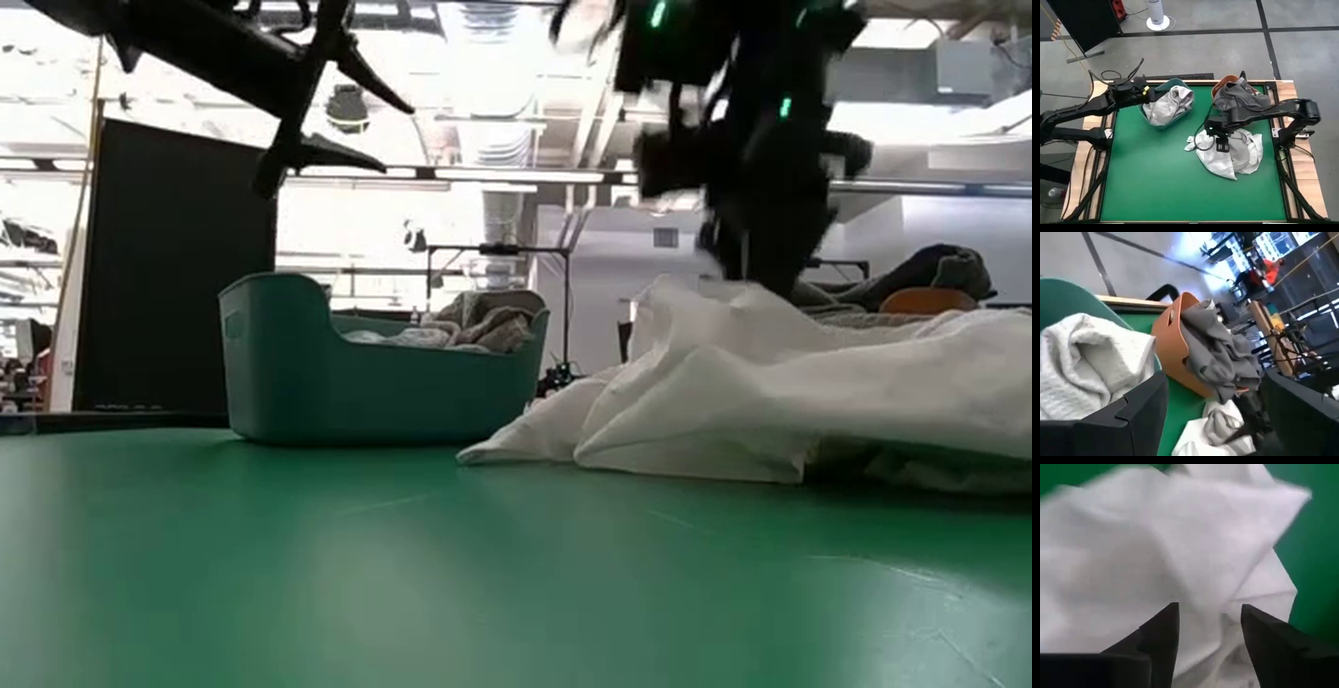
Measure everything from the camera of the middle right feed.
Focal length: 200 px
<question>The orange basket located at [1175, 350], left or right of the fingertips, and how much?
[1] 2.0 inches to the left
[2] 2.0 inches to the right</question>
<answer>[1] 2.0 inches to the left</answer>
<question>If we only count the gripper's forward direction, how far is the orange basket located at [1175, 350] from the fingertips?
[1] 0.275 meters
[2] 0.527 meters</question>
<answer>[1] 0.275 meters</answer>
